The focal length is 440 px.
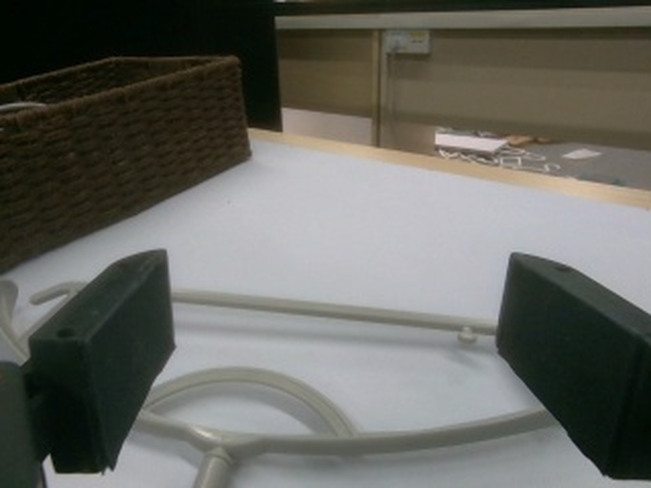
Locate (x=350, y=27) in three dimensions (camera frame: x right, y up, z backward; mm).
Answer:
(88, 776, -1587)

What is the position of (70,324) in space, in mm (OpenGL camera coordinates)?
(-39, -12, -65)

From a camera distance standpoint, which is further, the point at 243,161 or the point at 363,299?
the point at 243,161

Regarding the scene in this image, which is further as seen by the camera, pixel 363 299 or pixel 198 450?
pixel 363 299

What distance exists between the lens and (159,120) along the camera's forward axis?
0.444 m

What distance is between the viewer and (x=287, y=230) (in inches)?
15.85

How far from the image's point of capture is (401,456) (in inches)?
8.19

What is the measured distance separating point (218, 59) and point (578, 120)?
1.374 metres

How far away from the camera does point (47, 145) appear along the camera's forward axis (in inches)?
14.32

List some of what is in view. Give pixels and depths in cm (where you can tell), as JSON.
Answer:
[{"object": "hanger", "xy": [322, 306]}, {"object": "basket", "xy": [68, 153], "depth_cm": 37.9}]

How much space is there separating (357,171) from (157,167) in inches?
8.65

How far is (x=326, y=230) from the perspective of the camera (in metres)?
0.399

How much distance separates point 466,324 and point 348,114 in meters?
1.661

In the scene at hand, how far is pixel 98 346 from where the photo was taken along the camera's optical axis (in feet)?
0.212

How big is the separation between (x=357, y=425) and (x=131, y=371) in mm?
174

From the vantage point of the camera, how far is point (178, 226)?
1.374 feet

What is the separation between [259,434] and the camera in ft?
0.683

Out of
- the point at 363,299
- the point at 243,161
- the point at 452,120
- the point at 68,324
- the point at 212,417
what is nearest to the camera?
the point at 68,324
